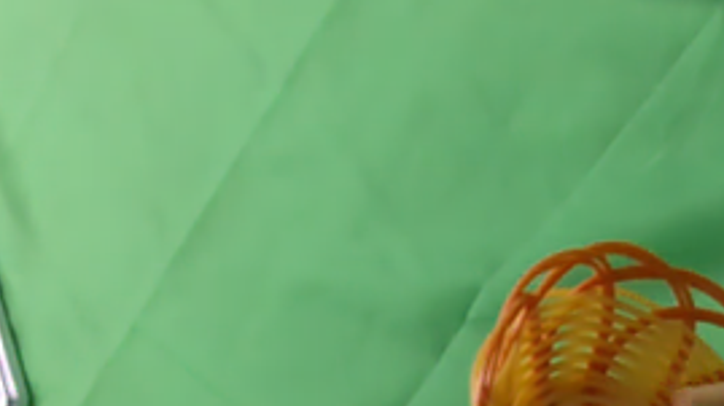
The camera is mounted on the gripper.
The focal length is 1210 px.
<question>farther from camera: the surface at column 152, row 229 or the surface at column 523, row 6? Answer in a sentence.</question>
<answer>It's the surface at column 152, row 229.</answer>
<question>The surface at column 39, row 189 is how far from the camera? Measure in cm. Round it. Tell me briefly.</question>
<answer>Around 80 cm.</answer>
<question>40 cm — is the surface at column 273, row 205 closer than that to the camera?</question>
<answer>no</answer>
<question>Which one is deeper in the image, the surface at column 375, row 181 or the surface at column 674, row 127? Answer in a sentence.</question>
<answer>The surface at column 375, row 181 is farther.</answer>
<question>Distance of the surface at column 39, row 189 relative to the surface at column 674, row 127? Measure in cm. Round it. Tell me briefly.</question>
<answer>Around 46 cm, point to point.</answer>
<question>what depth is the surface at column 275, row 291 at
Measure in cm. Round it. Answer in a sentence.</question>
<answer>Its depth is about 64 cm.</answer>
<question>Find the distance between the surface at column 523, row 6 and the surface at column 275, row 291. Measure in cm. Round it. Answer in a sentence.</question>
<answer>That's roughly 20 cm.</answer>
